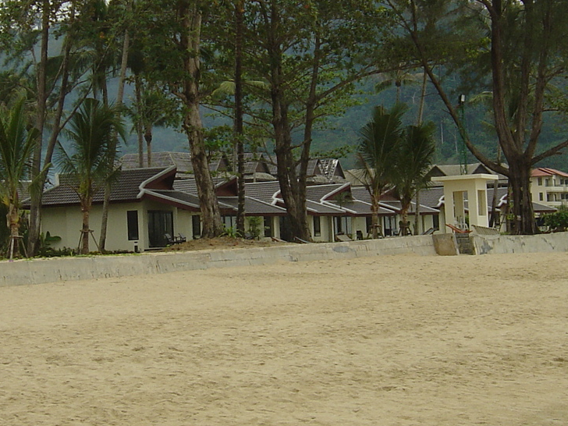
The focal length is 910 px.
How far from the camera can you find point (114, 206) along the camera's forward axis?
106 feet

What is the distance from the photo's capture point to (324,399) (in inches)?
261

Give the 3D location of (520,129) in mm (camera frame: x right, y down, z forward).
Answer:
(7279, -2583, 28414)

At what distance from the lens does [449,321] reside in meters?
9.56

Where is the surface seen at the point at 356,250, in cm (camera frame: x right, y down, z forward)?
(155, 78, 1973)

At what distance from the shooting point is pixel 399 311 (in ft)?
33.3

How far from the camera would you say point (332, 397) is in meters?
6.66

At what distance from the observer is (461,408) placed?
253 inches

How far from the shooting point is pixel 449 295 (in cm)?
1156

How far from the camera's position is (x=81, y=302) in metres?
11.2

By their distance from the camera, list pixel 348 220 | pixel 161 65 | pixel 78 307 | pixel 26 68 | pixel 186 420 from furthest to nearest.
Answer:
1. pixel 348 220
2. pixel 26 68
3. pixel 161 65
4. pixel 78 307
5. pixel 186 420

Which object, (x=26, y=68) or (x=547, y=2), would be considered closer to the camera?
(x=547, y=2)

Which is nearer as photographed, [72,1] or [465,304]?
[465,304]

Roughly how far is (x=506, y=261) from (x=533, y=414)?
11983mm

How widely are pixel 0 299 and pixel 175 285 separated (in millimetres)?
2683

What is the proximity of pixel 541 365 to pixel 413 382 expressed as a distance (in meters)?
1.23

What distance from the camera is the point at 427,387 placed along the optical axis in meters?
6.98

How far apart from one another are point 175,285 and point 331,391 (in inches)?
271

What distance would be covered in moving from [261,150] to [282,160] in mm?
12428

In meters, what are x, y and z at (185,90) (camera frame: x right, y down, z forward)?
(-2.20, -2.72, 20.12)

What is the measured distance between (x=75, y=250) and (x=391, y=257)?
519 inches

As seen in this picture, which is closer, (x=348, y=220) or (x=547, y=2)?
(x=547, y=2)

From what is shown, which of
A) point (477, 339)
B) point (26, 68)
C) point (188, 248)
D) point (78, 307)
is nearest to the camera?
point (477, 339)
